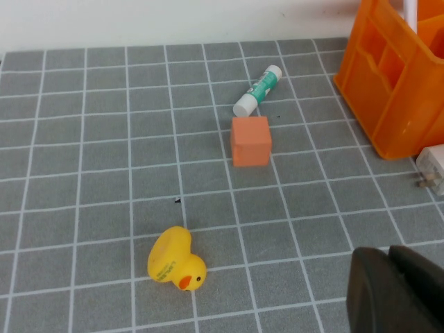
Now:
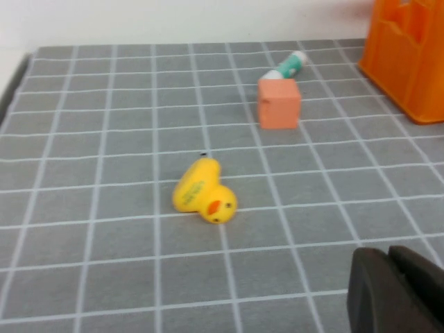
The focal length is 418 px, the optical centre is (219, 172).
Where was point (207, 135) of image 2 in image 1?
[181, 176]
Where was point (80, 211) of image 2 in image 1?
[60, 276]
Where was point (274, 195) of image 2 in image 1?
[242, 251]
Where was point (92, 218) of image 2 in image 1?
[73, 284]
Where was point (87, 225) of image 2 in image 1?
[68, 292]
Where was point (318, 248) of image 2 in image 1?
[279, 312]
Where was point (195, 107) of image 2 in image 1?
[169, 138]
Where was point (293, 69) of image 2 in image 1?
[268, 89]
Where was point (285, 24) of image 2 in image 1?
[262, 25]
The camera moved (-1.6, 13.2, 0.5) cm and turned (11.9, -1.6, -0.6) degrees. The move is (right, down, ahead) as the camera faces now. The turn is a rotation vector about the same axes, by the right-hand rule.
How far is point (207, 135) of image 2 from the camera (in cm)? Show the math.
Match in image 1: (181, 176)
Lens distortion: small
Without the rotation = (181, 176) rotated by (-11.9, 1.6, 0.6) degrees = (192, 264)
Disparity in y = 264 - 135 = 129 px
Pixels from centre = 264 - 172 = 92 px
Depth = (focal length * move down - pixels from centre * move ahead) / disparity = (418 * 13.2 - 92 * 0.5) / 129 = (5517.6 - 46) / 129 = 5471.6 / 129 = 42.4 cm
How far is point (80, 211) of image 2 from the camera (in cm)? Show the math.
Match in image 1: (60, 276)
Lens distortion: small
Without the rotation = (60, 276) rotated by (-11.9, 1.6, 0.6) degrees = (60, 371)
Disparity in y = 371 - 211 = 160 px
Pixels from centre = 371 - 172 = 199 px
Depth = (focal length * move down - pixels from centre * move ahead) / disparity = (418 * 13.2 - 199 * 0.5) / 160 = (5517.6 - 99.5) / 160 = 5418.1 / 160 = 33.9 cm
